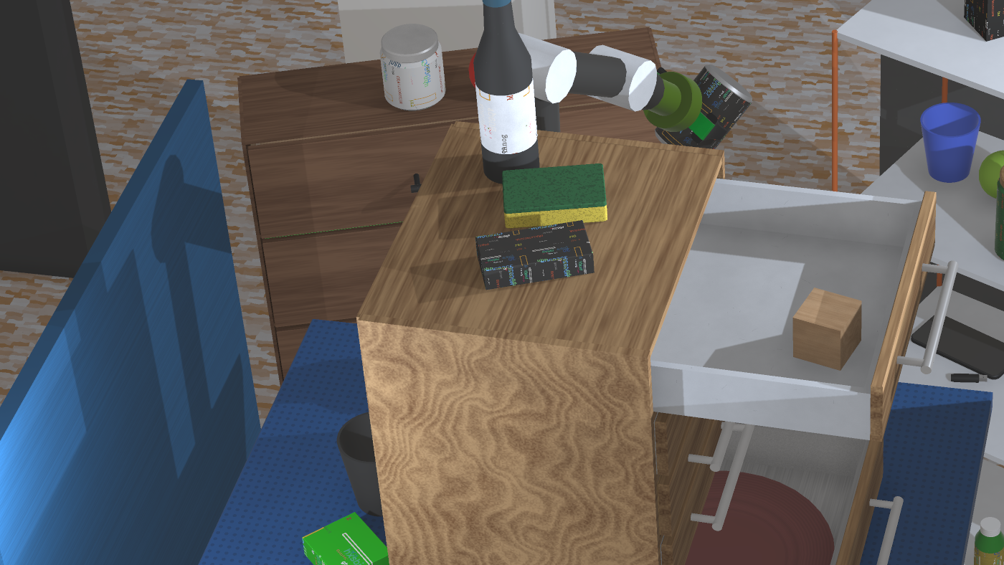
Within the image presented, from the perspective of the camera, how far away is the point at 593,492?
2.97m

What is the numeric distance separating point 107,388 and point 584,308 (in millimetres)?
621

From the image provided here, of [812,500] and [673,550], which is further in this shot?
[812,500]

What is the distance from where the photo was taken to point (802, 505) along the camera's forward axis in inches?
128.02

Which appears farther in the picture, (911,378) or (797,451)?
(911,378)

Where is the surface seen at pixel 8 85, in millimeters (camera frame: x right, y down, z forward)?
(-838, -334, 4935)

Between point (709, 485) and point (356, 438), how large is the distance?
42.4cm

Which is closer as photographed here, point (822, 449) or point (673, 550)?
point (673, 550)

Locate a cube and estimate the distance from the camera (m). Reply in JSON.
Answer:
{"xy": [827, 328], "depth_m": 2.901}

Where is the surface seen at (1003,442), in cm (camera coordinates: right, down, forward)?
(72.4, 23.1, 419.9)

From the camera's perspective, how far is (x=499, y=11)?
2953mm

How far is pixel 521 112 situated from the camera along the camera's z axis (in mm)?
3019

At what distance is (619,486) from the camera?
116.49 inches

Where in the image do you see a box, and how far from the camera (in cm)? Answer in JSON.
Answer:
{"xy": [534, 254], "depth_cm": 293.5}

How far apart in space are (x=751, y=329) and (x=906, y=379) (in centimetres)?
138.2

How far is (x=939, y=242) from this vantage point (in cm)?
406.2

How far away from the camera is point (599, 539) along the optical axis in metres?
3.02

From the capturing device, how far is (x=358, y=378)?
3517 mm

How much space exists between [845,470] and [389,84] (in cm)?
106.1
